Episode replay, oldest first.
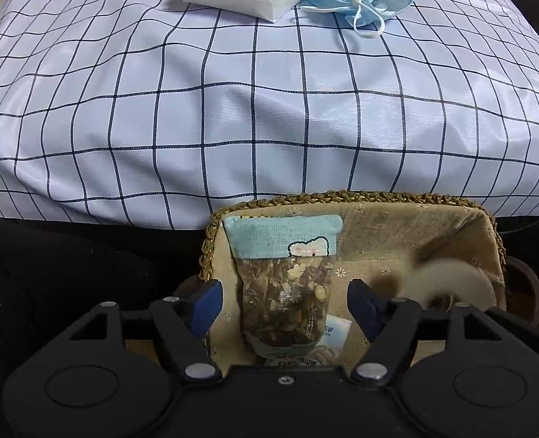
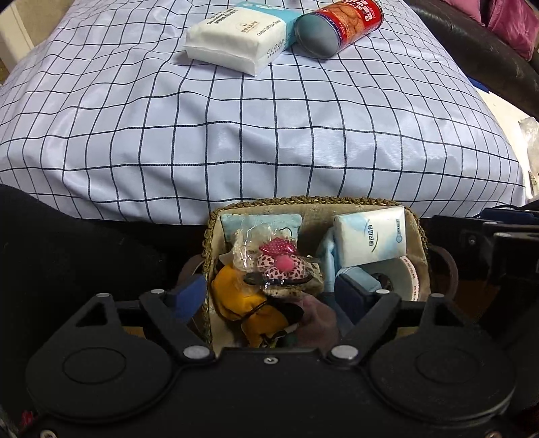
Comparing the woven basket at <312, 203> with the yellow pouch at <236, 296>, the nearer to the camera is the yellow pouch.
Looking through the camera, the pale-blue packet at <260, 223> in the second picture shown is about 23.3 cm away.
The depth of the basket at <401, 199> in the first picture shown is 19.8 cm.
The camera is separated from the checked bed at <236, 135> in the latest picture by 22.7 cm.
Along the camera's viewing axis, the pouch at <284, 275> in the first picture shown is 19.3 cm out.
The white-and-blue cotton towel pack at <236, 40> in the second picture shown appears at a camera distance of 22.7 cm.
